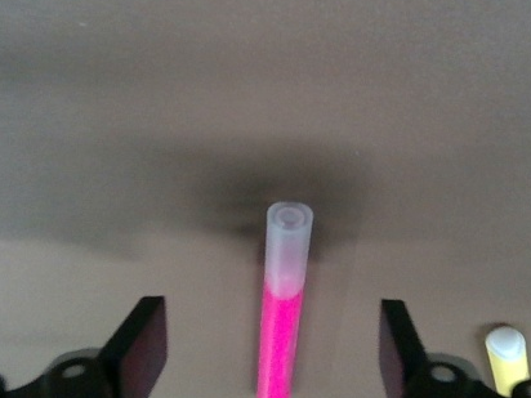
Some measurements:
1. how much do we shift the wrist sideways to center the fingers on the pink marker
0.2 centimeters to the right
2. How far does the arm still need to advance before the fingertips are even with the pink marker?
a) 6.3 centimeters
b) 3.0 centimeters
b) 3.0 centimeters
